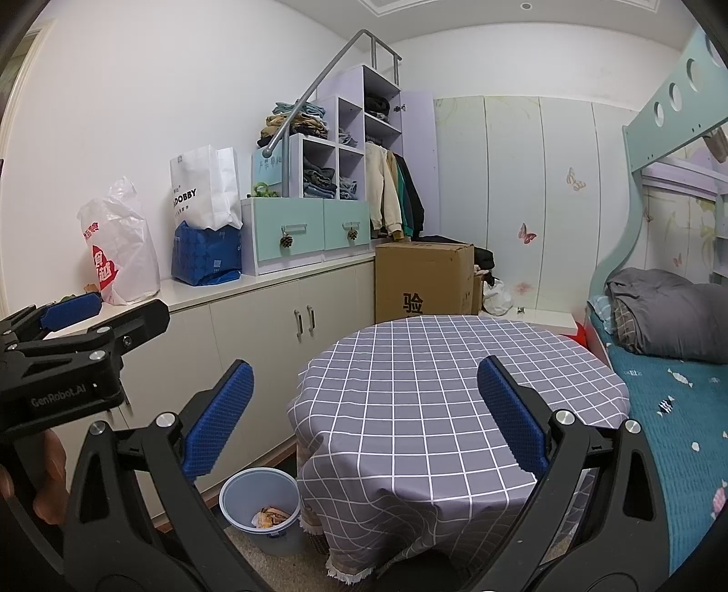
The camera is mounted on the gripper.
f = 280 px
* **pixel (x=352, y=434) camera distance:** 0.311 m
* **the round table near (x=455, y=387) z-depth:** 0.404 m
* **range to pixel (x=377, y=465):** 0.258 m
* **viewer distance to pixel (x=279, y=185):** 1.163 m
* **which nearer pixel (x=236, y=112) vs pixel (x=481, y=155):** pixel (x=236, y=112)
* **front-most of pixel (x=139, y=190), pixel (x=491, y=262):** pixel (x=139, y=190)
* **point-to-point distance pixel (x=377, y=465)–the round table near (x=455, y=387):** 0.197 m
